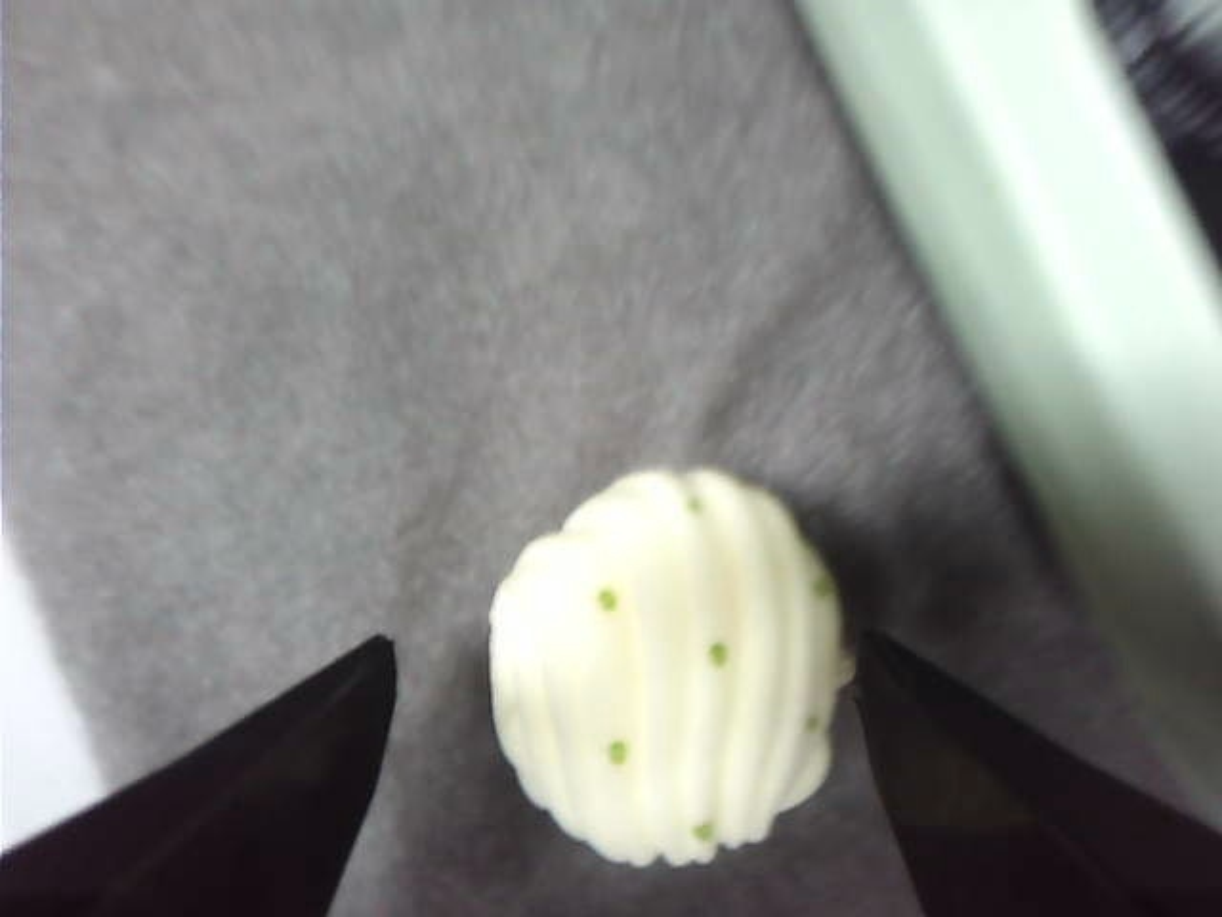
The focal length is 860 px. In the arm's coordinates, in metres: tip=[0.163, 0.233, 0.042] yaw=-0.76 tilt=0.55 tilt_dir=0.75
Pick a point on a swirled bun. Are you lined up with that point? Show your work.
Swirled bun: pixel (665, 660)
Going straight down, the gripper lands at: (633, 662)
Gap right in the image ≈ 0.004 m
Gap up in the image ≈ 0.001 m
Image right, in the arm's axes = (cos(yaw), sin(yaw)) = (cos(-0.76), sin(-0.76)) = (0.725, -0.689)
Image up, in the arm's axes = (-sin(yaw), cos(yaw)) = (0.689, 0.725)
Move = gap right × image right + gap up × image up = 0.004 × (0.725, -0.689) + 0.001 × (0.689, 0.725) = (0.004, -0.002) m
Target = tip + move = (0.163, 0.233) + (0.004, -0.002) = (0.167, 0.231) m
Length of the move = √(0.004² + (-0.002)²) = 0.004 m
Lined up (within 0.02 m)? 0.004 < 0.02, so yes
